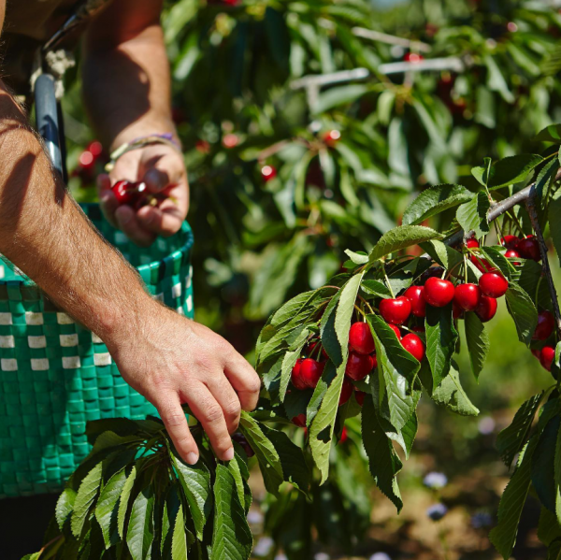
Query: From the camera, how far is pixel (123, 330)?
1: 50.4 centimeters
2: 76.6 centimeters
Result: 2
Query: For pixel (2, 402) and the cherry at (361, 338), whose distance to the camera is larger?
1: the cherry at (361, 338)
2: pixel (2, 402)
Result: 2
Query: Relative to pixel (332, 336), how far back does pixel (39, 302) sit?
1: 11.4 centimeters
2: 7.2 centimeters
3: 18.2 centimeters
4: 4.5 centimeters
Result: 1
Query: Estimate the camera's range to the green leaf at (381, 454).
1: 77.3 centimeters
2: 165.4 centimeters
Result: 1
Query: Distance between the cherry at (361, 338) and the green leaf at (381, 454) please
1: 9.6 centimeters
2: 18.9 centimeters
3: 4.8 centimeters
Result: 1
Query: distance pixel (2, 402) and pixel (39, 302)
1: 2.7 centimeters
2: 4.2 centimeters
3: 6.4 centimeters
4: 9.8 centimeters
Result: 4
